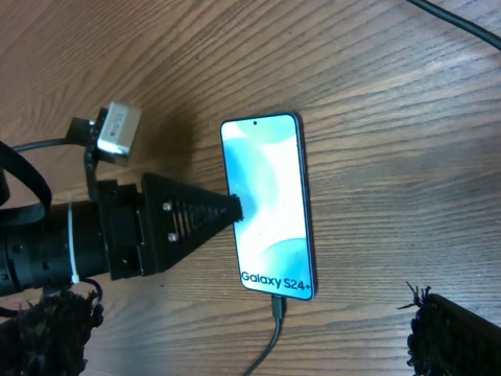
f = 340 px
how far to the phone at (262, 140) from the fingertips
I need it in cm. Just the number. 19.7
